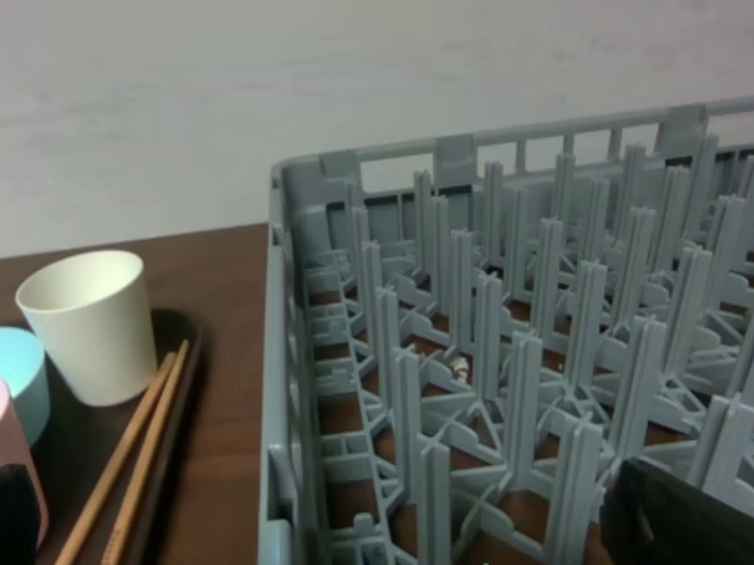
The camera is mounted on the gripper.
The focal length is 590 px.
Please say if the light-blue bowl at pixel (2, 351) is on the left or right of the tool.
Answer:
left
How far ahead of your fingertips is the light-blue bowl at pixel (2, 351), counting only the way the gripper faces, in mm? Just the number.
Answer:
265
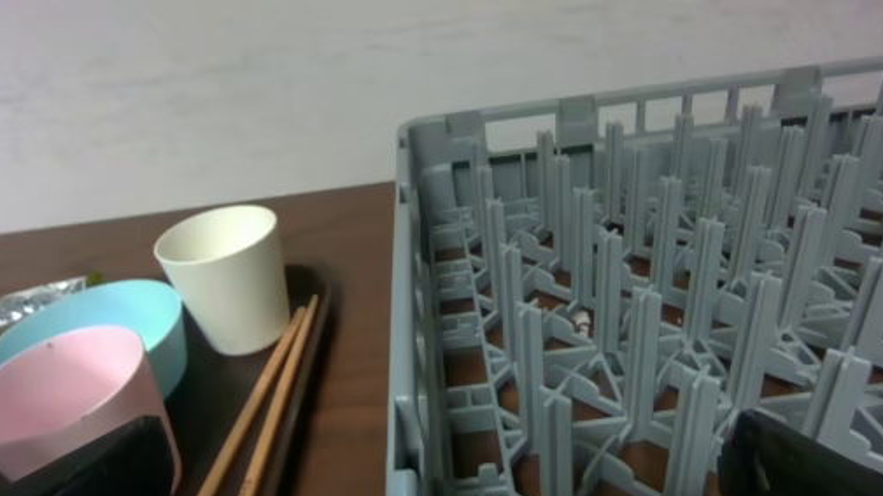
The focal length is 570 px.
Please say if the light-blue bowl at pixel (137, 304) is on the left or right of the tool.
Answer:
left
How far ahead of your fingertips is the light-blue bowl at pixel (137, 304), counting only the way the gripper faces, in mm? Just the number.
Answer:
265
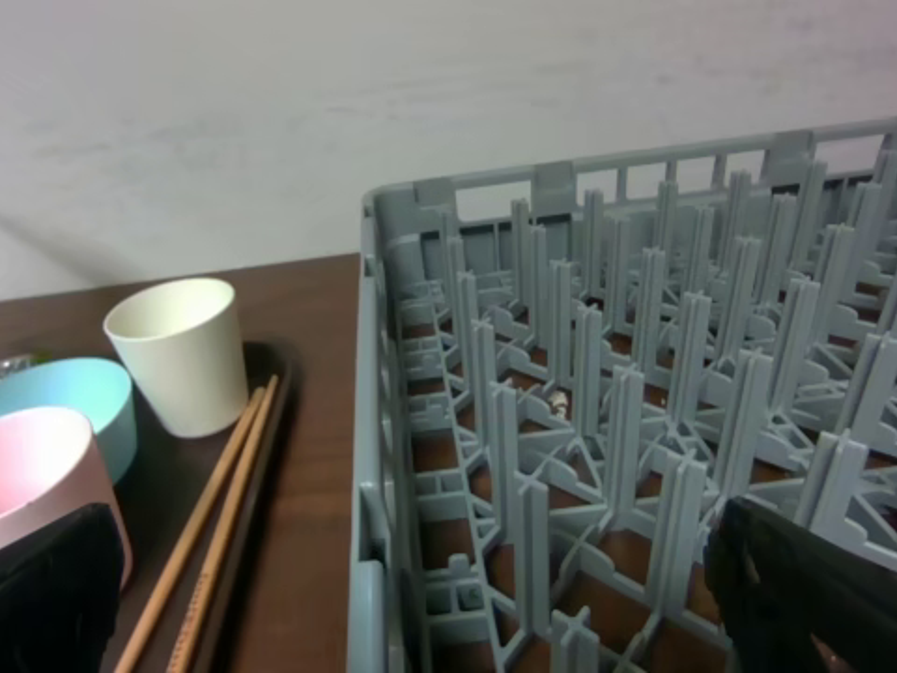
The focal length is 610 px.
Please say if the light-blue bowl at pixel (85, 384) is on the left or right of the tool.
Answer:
left
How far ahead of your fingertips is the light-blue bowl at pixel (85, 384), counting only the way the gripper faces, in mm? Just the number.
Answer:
266
